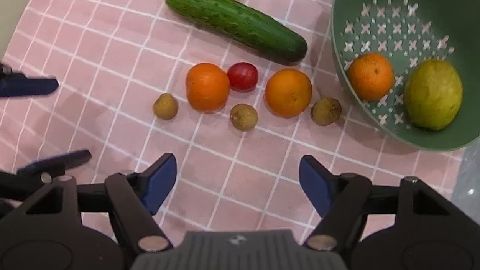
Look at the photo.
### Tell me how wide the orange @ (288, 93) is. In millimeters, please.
42 mm

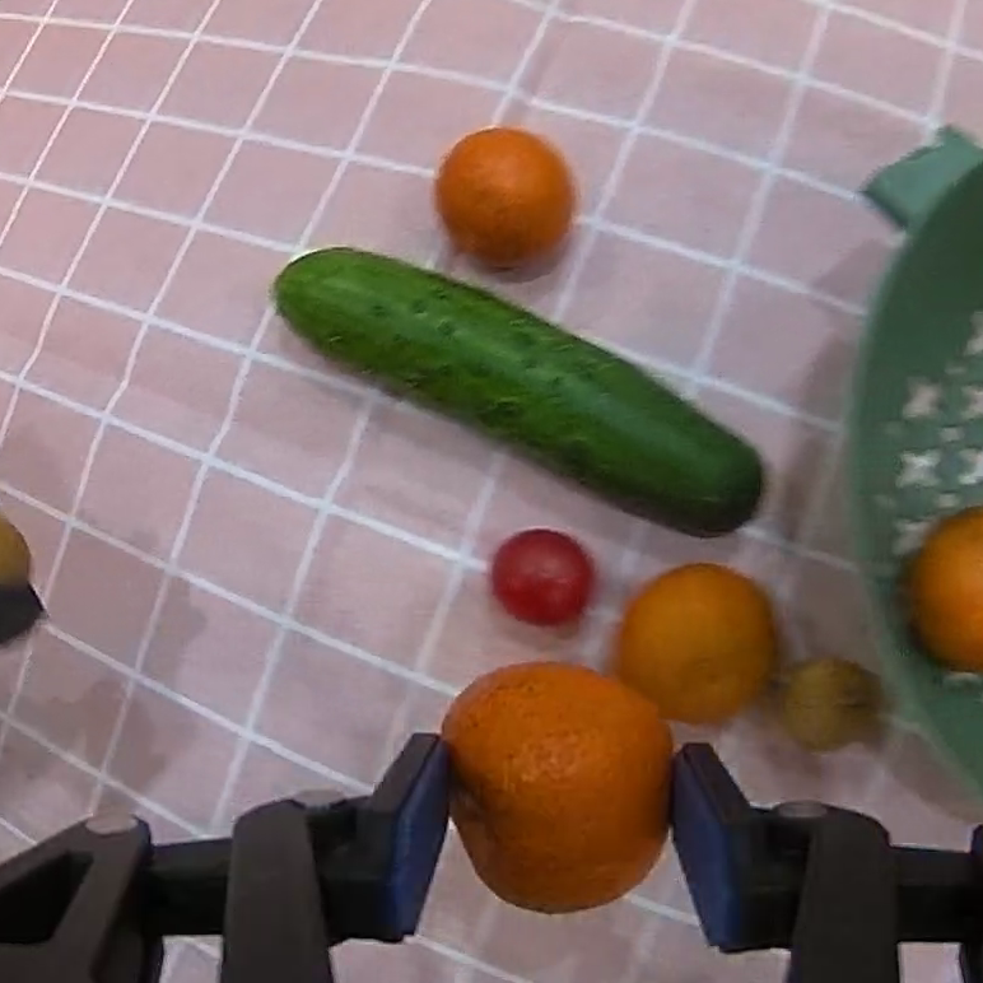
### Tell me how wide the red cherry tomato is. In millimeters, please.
28 mm

